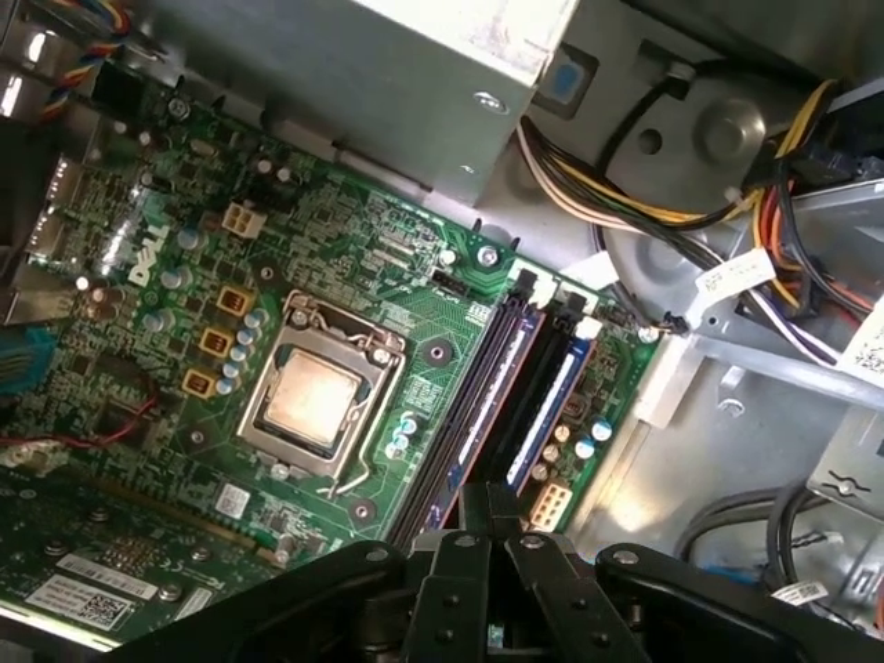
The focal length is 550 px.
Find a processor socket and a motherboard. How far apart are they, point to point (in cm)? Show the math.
Processor socket: at (333, 369), depth ≈ 21.7 cm
Motherboard: at (293, 352), depth ≈ 21.7 cm
Gap in the image plane ≈ 1.7 cm
Depth gap = 21.7 − 21.7 = 0.0 cm
Distance = √(gap in the image plane² + depth gap²) = √(1.7² + 0.0²) = 1.7 cm
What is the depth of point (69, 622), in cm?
16.0
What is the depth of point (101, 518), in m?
0.202
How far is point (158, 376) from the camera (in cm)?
22.3
